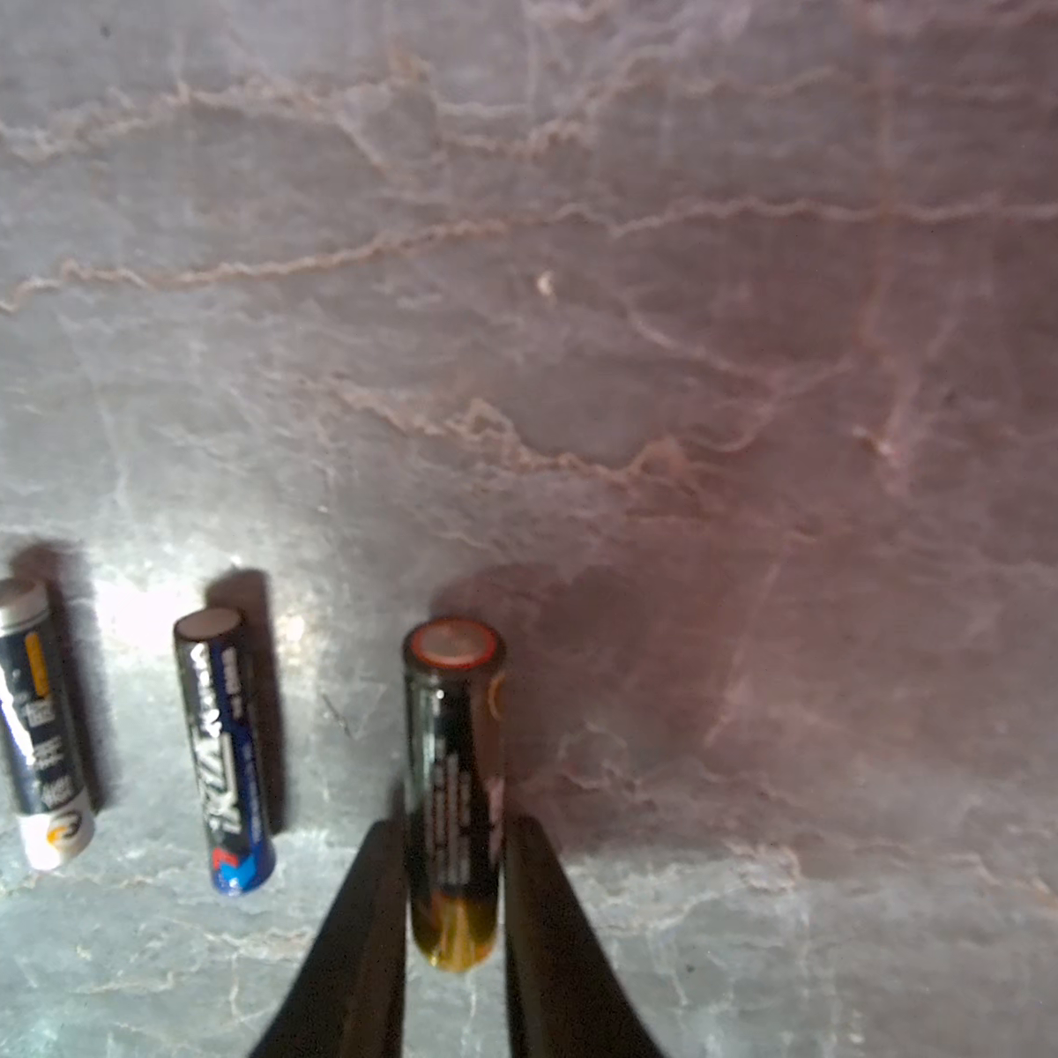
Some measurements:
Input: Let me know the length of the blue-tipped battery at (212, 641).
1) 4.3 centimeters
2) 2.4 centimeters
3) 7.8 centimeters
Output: 1
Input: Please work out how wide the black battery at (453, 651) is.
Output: 1.4 centimeters
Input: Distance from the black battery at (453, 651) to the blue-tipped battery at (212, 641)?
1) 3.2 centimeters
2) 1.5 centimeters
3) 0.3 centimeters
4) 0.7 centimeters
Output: 1
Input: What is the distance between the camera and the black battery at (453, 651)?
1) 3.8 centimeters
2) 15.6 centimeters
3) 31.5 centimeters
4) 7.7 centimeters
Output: 4
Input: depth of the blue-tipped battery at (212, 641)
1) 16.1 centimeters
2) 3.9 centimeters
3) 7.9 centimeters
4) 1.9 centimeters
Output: 3
